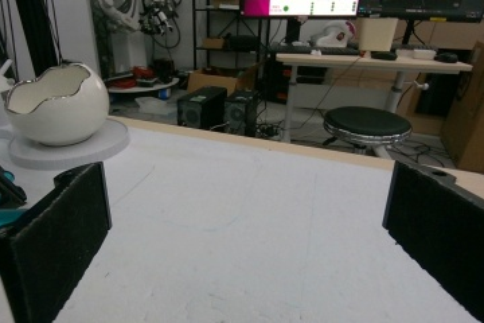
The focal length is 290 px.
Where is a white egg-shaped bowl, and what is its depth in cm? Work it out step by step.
Position in the image: (57, 104)
Opposite edges: (14, 128), (105, 86)
Apparent span = sqrt((105 - 14)^2 + (128 - 86)^2) = 100 px
Real span: about 12.7 cm
Depth = focal length * real span / apparent span = 290 * 12.7 / 100 = 36.8 cm
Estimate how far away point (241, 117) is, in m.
1.794
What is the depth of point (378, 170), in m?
0.388
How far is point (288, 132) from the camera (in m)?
1.889
